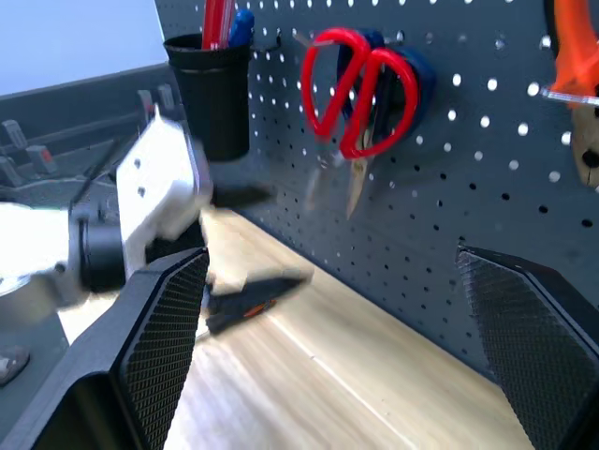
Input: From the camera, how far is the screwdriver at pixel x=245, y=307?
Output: 24.0 centimeters
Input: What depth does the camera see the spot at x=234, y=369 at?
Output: 37.2 centimeters
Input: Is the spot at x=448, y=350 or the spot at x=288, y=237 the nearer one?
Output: The spot at x=448, y=350
